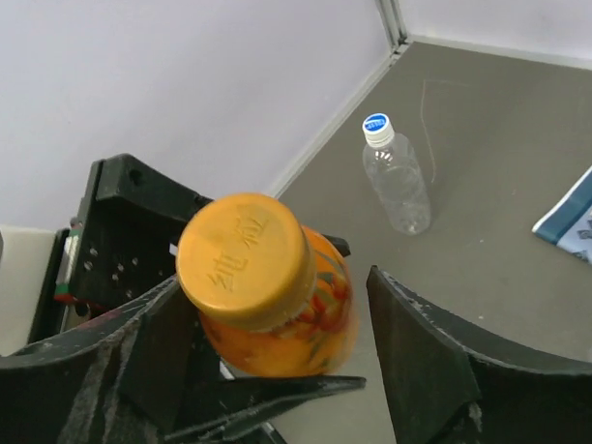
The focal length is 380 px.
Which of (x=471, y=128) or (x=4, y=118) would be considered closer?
(x=4, y=118)

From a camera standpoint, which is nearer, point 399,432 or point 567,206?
point 399,432

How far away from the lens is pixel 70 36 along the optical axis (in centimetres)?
47.6

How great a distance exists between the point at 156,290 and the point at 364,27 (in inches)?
31.81

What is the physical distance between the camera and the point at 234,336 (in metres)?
0.133

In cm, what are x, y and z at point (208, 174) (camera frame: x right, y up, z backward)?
(-16.0, 8.7, -69.5)

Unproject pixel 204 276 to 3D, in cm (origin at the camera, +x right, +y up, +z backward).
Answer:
(-2.6, -1.6, -10.8)

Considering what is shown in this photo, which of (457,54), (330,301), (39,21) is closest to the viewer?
(330,301)

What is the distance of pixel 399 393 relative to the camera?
110 mm

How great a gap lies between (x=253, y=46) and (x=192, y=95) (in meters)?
0.137

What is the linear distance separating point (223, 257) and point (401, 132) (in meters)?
0.630

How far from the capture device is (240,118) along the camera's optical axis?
27.03 inches

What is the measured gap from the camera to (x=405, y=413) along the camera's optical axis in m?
0.105

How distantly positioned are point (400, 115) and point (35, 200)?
2.002ft

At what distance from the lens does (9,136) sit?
479mm

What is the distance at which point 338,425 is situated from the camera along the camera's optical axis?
1.579ft

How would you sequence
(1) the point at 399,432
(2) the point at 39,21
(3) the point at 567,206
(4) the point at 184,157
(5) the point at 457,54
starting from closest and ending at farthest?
(1) the point at 399,432
(2) the point at 39,21
(3) the point at 567,206
(4) the point at 184,157
(5) the point at 457,54

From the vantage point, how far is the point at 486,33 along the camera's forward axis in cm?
68.7

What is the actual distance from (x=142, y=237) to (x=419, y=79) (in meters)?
0.691

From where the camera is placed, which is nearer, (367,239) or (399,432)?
(399,432)

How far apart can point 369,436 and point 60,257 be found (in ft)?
1.438

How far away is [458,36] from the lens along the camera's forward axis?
732mm

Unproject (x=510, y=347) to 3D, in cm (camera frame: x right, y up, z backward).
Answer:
(4.4, -2.6, -7.8)
